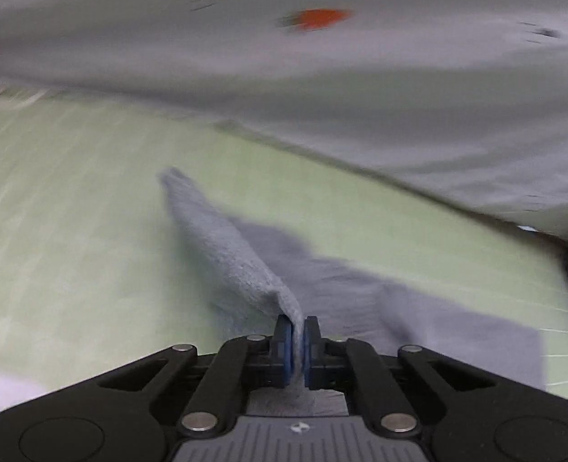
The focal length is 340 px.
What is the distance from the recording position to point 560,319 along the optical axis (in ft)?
1.396

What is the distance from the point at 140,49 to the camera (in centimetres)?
35.7

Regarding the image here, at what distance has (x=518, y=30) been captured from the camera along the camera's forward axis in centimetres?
29.8

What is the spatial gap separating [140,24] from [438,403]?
0.453 meters

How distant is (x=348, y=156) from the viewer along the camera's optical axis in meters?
0.461

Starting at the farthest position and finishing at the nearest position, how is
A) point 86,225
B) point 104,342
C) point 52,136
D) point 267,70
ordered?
1. point 267,70
2. point 52,136
3. point 86,225
4. point 104,342

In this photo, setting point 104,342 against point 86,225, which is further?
point 86,225

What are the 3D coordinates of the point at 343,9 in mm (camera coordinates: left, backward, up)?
(-66, -330, 260)

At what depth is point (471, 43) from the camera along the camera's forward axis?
328 mm

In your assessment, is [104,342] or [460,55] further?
[460,55]

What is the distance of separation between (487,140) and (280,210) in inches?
13.35

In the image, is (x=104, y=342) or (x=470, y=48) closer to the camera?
(x=104, y=342)

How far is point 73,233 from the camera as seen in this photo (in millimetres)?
251

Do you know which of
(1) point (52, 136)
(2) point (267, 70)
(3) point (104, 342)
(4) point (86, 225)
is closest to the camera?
(3) point (104, 342)

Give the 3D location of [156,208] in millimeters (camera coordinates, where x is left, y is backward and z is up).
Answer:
(119, -300, 21)

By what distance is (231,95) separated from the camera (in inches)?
16.10

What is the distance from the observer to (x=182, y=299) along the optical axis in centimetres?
24.9

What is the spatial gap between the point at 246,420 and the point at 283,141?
1.367ft

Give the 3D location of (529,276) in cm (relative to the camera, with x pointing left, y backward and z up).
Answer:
(-42.3, -46.7, -7.6)

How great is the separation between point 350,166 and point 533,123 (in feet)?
1.003

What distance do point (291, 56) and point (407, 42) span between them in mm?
144

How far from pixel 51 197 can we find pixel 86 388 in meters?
0.272

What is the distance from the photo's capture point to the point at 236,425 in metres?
0.060
